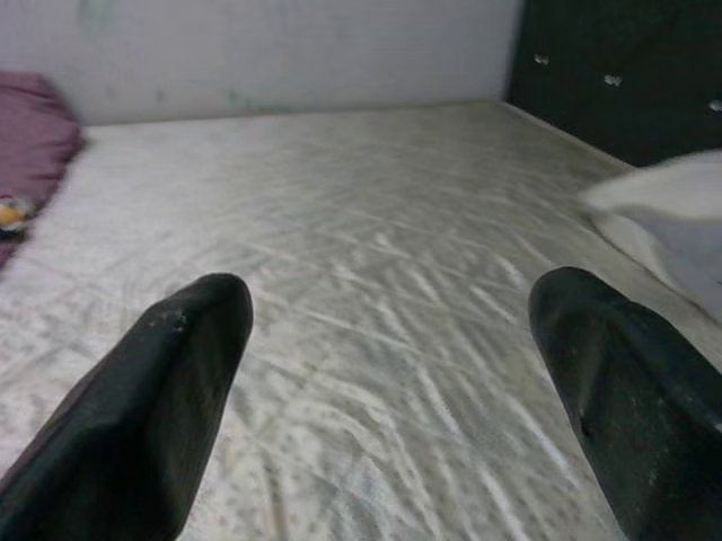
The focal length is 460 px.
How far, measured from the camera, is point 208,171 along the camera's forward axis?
0.972m

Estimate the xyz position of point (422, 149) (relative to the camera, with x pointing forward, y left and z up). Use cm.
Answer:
(111.9, -14.3, 29.3)

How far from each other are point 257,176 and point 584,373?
37.17 inches

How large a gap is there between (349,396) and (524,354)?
0.224 m

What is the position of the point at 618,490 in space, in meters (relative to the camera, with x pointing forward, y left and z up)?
(0.072, -0.040, -0.035)

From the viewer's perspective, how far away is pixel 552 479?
1.405ft

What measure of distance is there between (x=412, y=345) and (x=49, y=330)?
457 millimetres

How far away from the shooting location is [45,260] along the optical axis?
701mm

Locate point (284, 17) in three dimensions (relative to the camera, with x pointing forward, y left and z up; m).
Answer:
(1.199, 0.206, 0.660)

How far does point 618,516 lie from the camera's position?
2.85 inches

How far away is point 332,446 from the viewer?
45.2 cm

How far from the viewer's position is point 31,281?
0.661 meters

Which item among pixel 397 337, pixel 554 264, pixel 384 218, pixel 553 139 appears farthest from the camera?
pixel 553 139

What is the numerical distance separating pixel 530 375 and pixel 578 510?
0.157 metres

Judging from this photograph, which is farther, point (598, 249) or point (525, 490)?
point (598, 249)

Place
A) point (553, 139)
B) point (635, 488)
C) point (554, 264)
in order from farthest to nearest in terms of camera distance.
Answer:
point (553, 139) → point (554, 264) → point (635, 488)

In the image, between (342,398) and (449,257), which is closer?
(342,398)

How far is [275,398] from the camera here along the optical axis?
0.498 m

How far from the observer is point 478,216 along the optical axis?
2.803ft

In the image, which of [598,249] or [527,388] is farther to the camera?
[598,249]

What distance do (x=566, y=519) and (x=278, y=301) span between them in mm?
414

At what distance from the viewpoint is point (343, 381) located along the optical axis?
1.705 feet

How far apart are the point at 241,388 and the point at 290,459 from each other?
0.352 feet
